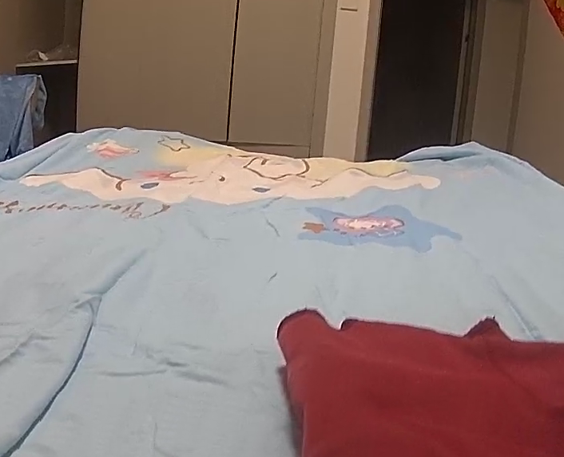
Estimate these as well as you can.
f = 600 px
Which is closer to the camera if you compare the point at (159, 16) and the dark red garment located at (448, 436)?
the dark red garment located at (448, 436)
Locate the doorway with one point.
(424, 45)
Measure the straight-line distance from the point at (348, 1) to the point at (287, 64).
0.45 metres
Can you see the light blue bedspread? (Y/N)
Y
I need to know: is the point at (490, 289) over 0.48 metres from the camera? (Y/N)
Y
